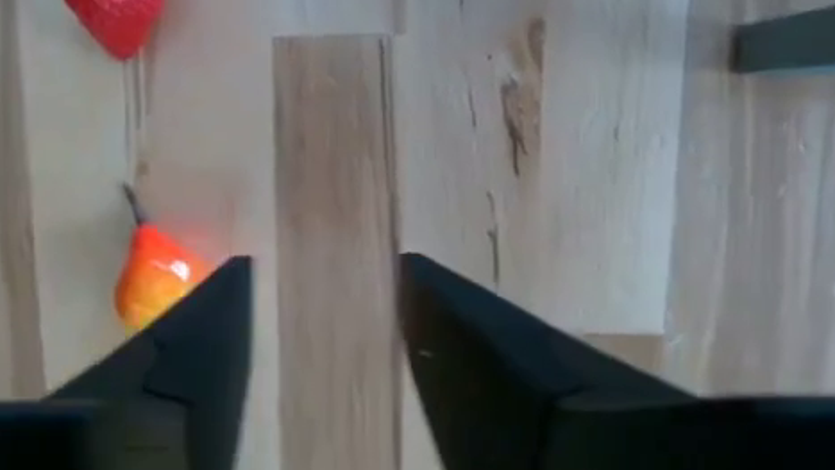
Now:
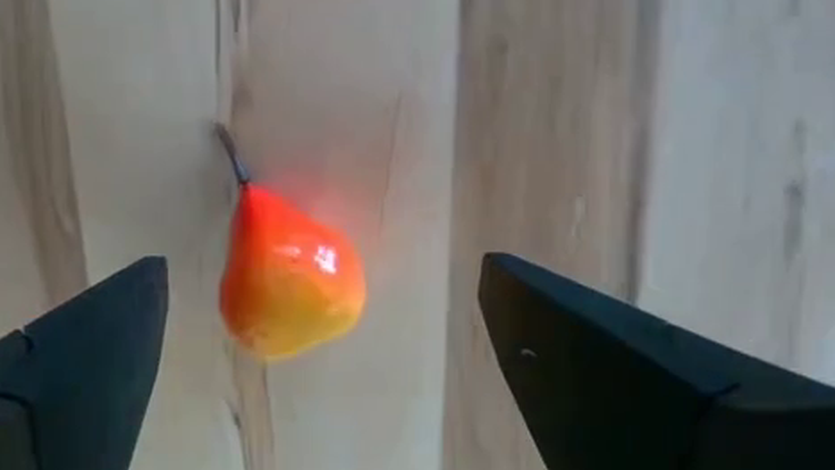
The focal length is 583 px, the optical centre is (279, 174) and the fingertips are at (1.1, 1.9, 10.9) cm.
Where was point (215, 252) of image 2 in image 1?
[116, 265]
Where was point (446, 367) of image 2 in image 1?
[276, 353]
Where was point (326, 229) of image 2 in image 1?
[187, 251]
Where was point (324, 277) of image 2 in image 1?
[179, 281]
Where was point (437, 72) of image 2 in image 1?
[262, 156]
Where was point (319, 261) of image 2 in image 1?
[175, 269]
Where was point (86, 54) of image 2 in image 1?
[45, 137]
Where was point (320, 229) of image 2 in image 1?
[184, 251]
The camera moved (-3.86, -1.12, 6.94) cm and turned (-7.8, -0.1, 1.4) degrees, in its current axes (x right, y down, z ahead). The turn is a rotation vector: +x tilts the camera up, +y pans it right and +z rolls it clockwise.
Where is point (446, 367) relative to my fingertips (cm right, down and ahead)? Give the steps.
Match in image 1: (276, 353)
Lens distortion: small
With the camera's turn undone = (276, 353) rotated by (7.8, 0.1, -1.4) degrees = (280, 269)
Disparity in x = 280 - 446 = -166 px
Pixels from centre = 280 - 279 = 1 px
Depth = (focal length × move right - pixels from centre × move ahead) / disparity = (583 × (-3.86) - 1 × 6.94) / (-166) = (-2250.38 - 6.94) / (-166) = -2257.32 / (-166) = 13.6 cm
Right of the camera = (x - centre x) × depth / focal length = (446 - 279) × 13.6 / 583 = 3.9 cm
Down from the camera = (y - centre y) × depth / focal length = (367 - 174) × 13.6 / 583 = 4.5 cm
From the fingertips = (right, down, depth) - fingertips = (3.9, 4.5, 13.6) - (1.1, 1.9, 10.9) = (2.8, 2.6, 2.7) cm
Between the fingers? no
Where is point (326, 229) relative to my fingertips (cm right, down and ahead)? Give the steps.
Match in image 1: (187, 251)
Lens distortion: small
With the camera's turn undone = (187, 251) rotated by (7.8, 0.1, -1.4) degrees = (190, 173)
Disparity in x = 190 - 326 = -136 px
Pixels from centre = 190 - 279 = -89 px
Depth = (focal length × move right - pixels from centre × move ahead) / disparity = (583 × (-3.86) - (-89) × 6.94) / (-136) = (-2250.38 - (-617.66)) / (-136) = -1632.72 / (-136) = 12.0 cm
Right of the camera = (x - centre x) × depth / focal length = (326 - 279) × 12.0 / 583 = 1.0 cm
Down from the camera = (y - centre y) × depth / focal length = (229 - 174) × 12.0 / 583 = 1.1 cm
From the fingertips = (right, down, depth) - fingertips = (1.0, 1.1, 12.0) - (1.1, 1.9, 10.9) = (-0.1, -0.8, 1.1) cm
Between the fingers? maybe
